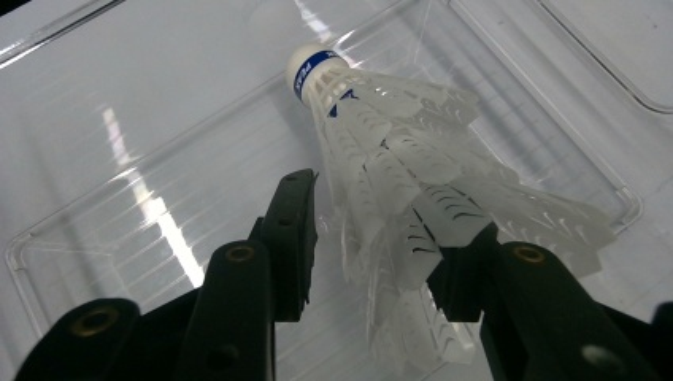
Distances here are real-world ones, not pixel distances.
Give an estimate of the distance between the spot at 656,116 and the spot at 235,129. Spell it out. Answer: Twenty centimetres.
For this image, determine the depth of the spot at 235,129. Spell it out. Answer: Seventeen centimetres.
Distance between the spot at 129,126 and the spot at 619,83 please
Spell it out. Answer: Twenty-five centimetres.
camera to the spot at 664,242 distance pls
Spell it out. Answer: Fifteen centimetres.
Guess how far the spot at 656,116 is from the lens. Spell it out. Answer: Seventeen centimetres.
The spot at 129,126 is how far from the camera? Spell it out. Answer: Eighteen centimetres.
